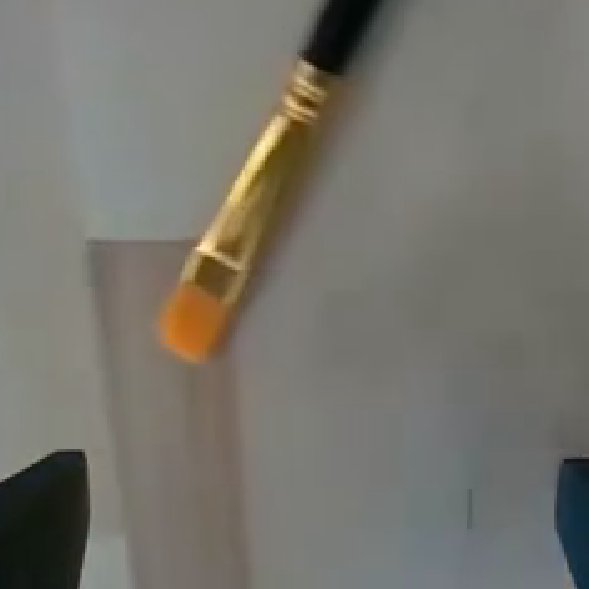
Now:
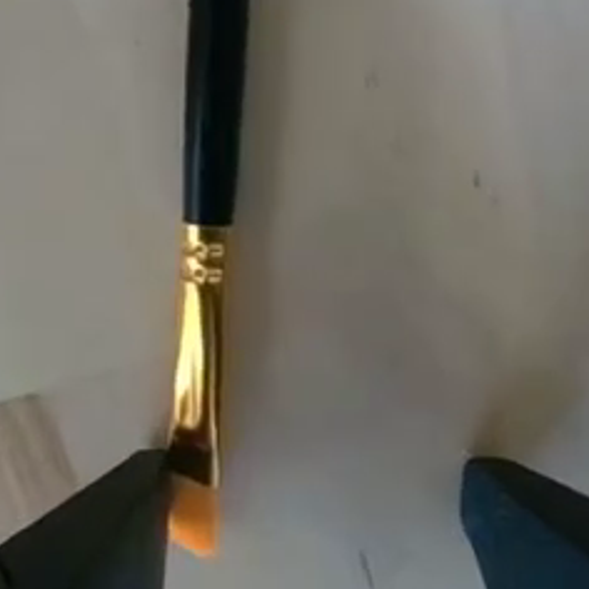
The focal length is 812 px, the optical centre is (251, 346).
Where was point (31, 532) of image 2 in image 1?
on the gripper
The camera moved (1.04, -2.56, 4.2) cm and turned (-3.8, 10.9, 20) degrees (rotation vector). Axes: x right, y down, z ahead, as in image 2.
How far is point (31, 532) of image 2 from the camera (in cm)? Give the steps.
In image 1: it moves with the camera, so can't triangulate
Depth ≈ 7.9 cm
